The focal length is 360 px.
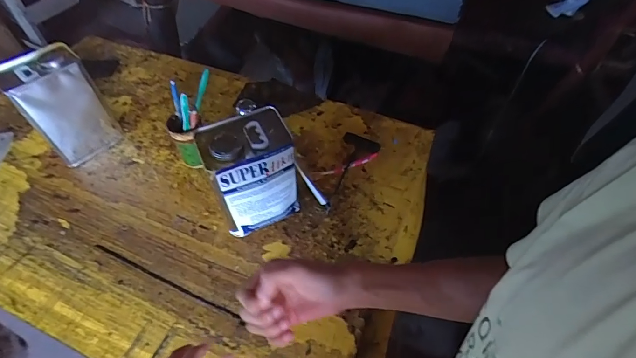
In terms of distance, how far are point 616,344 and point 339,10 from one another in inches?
57.69

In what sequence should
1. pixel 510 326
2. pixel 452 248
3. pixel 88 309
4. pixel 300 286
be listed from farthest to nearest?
pixel 452 248 > pixel 88 309 > pixel 300 286 > pixel 510 326

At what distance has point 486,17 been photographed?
4.380 feet

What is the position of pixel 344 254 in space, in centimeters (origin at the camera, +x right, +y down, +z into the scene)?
(5.4, 15.4, 74.0)

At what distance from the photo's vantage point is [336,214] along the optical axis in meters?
0.805

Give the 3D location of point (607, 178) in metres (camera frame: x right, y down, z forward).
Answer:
(0.198, 0.000, 0.250)

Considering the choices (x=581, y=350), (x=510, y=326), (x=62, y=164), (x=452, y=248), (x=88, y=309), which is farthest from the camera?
(x=452, y=248)

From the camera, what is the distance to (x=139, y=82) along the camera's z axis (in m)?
1.113

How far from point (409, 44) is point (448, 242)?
1115 millimetres

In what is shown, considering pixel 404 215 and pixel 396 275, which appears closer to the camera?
pixel 396 275

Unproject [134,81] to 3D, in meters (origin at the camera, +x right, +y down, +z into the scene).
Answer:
(-0.563, -0.297, 1.114)

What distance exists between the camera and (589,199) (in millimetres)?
250

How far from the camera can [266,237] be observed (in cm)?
76.7

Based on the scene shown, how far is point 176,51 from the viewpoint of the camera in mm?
1854

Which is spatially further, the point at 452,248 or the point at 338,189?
the point at 452,248

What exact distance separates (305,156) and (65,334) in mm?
596

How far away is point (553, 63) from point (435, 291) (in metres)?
1.247

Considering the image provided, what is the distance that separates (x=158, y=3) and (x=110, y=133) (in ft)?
3.102

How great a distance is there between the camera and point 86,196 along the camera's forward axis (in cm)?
84.9

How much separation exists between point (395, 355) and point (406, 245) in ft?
0.981

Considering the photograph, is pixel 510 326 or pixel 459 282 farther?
pixel 459 282

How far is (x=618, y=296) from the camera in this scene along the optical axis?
19.4 centimetres

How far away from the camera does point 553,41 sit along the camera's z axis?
4.244ft
